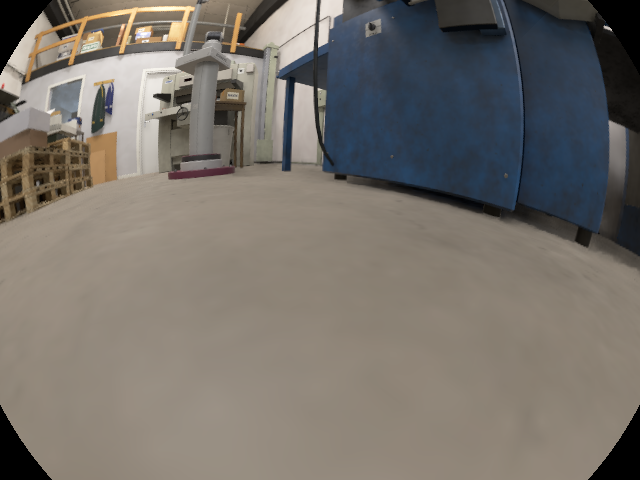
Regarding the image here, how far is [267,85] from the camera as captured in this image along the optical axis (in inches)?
138.61

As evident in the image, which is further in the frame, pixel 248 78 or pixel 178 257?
pixel 248 78

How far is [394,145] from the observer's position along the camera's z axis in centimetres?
65.3

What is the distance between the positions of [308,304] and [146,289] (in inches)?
4.83

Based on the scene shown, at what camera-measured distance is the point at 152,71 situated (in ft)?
7.617

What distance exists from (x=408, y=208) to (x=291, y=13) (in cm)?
538.5

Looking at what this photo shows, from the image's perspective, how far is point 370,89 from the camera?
65.9cm

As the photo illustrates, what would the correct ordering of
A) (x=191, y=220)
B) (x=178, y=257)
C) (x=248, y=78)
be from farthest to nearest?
(x=248, y=78)
(x=191, y=220)
(x=178, y=257)

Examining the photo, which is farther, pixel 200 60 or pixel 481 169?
pixel 200 60

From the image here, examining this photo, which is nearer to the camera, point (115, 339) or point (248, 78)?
point (115, 339)

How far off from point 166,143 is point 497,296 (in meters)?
3.757

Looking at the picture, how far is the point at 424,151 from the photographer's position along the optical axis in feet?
1.887

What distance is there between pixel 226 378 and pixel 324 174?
131.0 cm

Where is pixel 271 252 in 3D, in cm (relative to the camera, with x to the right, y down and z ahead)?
(-4.5, 1.2, 20.0)

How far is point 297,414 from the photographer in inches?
2.48

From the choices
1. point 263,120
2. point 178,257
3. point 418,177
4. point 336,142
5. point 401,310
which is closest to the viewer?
point 401,310

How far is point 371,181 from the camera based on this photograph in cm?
103.1

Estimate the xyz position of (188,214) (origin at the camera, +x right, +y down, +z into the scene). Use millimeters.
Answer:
(-223, -43, 320)

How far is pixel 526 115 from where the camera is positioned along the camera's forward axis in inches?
14.10

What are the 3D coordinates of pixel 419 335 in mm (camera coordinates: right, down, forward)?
(56, 53, 104)

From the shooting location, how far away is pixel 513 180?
383 mm

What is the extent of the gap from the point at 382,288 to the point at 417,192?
732mm

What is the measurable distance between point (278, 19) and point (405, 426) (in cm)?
622.2
